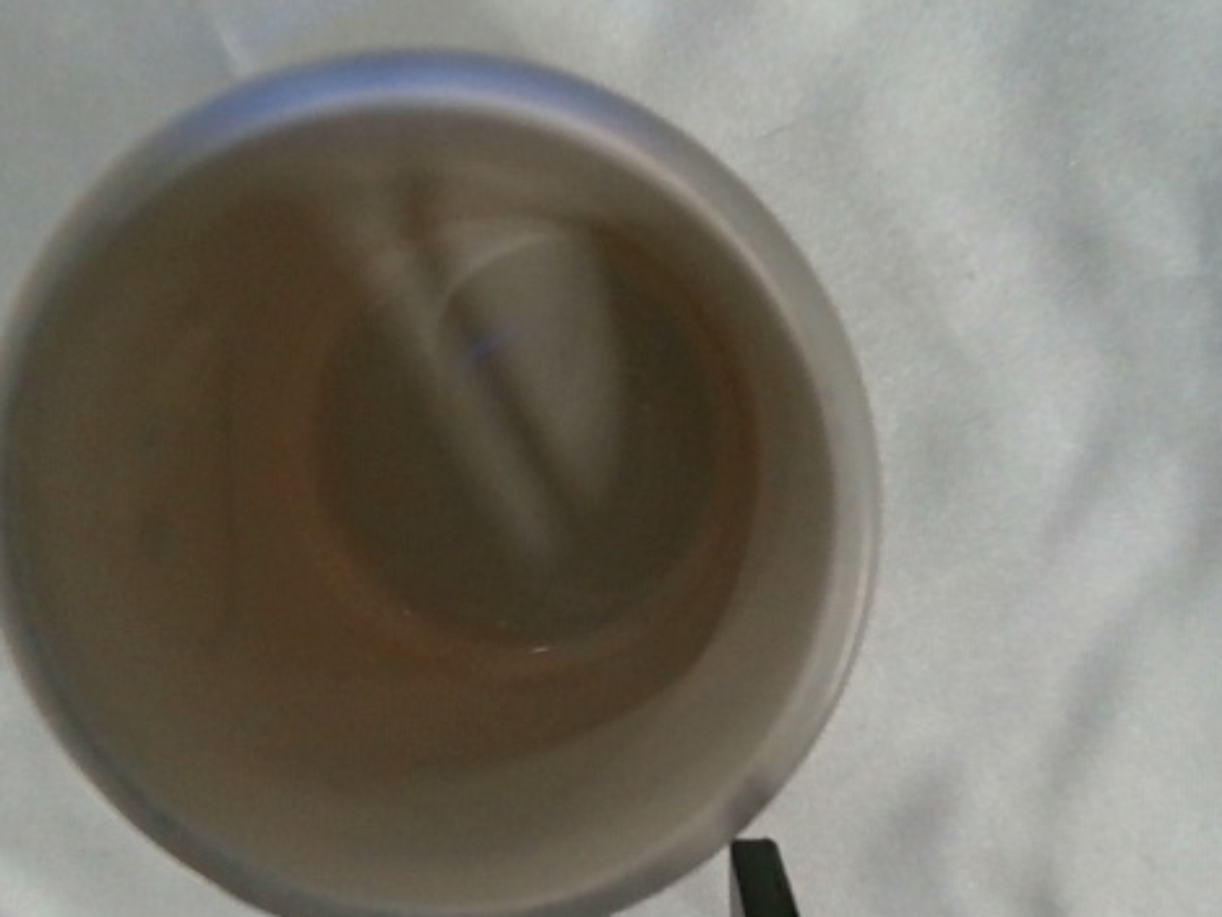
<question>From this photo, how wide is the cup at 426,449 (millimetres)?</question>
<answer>103 millimetres</answer>
